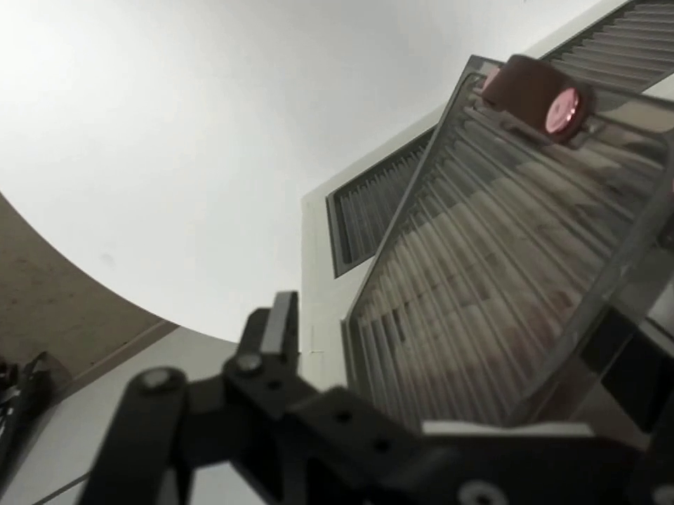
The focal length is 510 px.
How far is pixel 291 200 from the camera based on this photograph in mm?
666

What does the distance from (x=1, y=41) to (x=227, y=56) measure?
0.247 meters

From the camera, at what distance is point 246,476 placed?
11.4cm

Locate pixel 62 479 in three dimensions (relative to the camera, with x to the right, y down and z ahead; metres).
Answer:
(-0.704, 0.585, 1.333)

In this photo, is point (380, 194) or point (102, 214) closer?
point (380, 194)

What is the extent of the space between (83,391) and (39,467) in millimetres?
317

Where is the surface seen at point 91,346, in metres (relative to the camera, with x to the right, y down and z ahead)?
(-0.905, 0.346, 1.914)

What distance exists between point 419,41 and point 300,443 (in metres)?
0.573

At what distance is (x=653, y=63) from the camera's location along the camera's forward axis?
0.393 m

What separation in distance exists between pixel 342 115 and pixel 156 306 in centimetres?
37.9

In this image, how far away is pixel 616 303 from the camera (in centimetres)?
14.4

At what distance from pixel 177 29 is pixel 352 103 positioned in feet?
0.686

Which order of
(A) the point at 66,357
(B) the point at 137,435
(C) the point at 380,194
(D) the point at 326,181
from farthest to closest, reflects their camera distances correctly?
(A) the point at 66,357, (D) the point at 326,181, (C) the point at 380,194, (B) the point at 137,435

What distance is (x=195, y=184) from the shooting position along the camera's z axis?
0.655m

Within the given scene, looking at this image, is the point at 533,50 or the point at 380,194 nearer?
the point at 380,194

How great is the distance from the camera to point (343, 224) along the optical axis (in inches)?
19.95

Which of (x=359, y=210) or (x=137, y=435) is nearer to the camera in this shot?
(x=137, y=435)

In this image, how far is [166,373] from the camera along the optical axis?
107 millimetres

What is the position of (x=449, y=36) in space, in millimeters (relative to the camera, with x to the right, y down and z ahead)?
(128, -247, 585)

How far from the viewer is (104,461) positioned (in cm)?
8.7

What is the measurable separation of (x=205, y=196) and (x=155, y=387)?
1.913 feet

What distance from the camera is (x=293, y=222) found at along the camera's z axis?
680 mm

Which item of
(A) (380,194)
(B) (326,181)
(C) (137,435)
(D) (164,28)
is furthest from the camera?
(B) (326,181)
